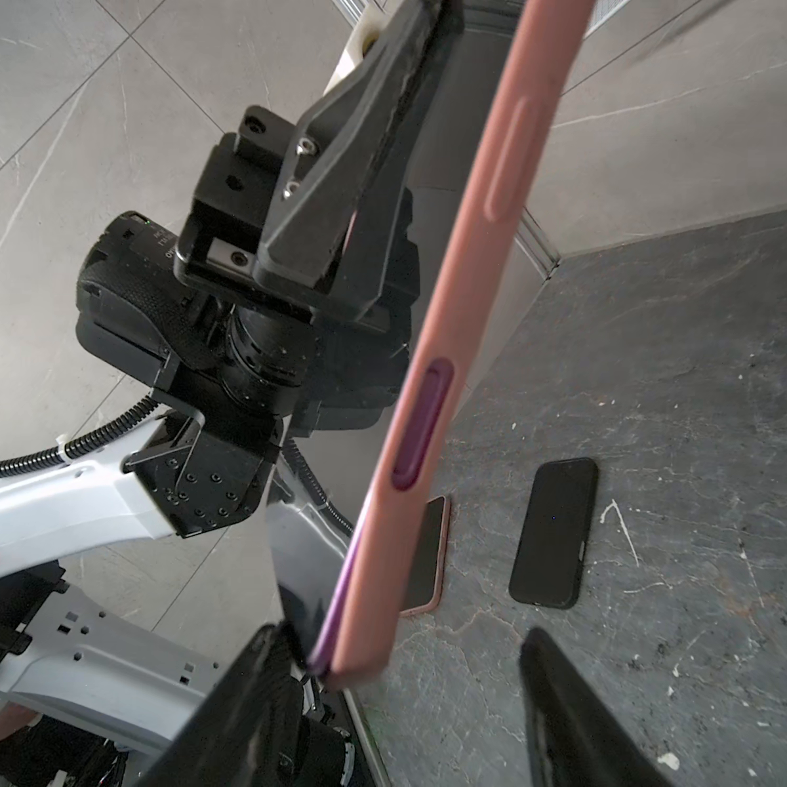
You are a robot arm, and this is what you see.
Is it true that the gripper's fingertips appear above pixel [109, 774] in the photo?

yes

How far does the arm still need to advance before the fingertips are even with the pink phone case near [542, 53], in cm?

1.9 centimeters

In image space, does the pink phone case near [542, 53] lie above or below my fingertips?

above

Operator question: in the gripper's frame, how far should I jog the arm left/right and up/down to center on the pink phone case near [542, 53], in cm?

2.2 centimeters to the right, 10.1 centimeters up

